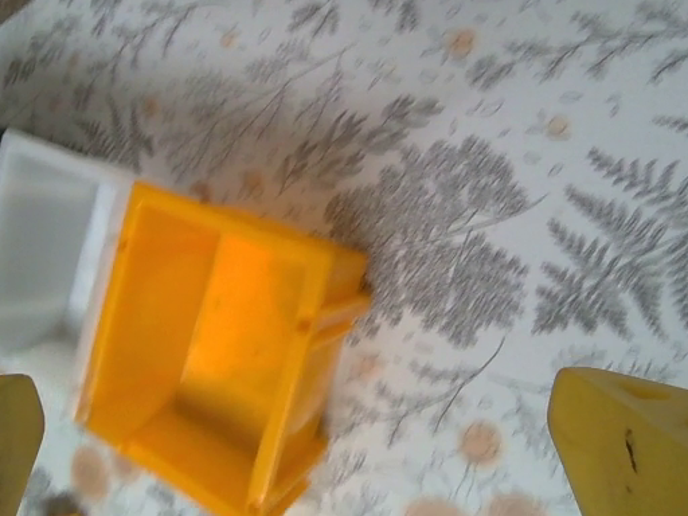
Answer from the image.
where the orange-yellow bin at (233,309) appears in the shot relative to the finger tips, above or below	above
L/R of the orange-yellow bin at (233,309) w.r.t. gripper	left
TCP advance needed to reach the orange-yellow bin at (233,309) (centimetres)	20
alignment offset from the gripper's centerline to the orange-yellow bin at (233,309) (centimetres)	left 3, down 13
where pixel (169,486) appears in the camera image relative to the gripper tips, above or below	below
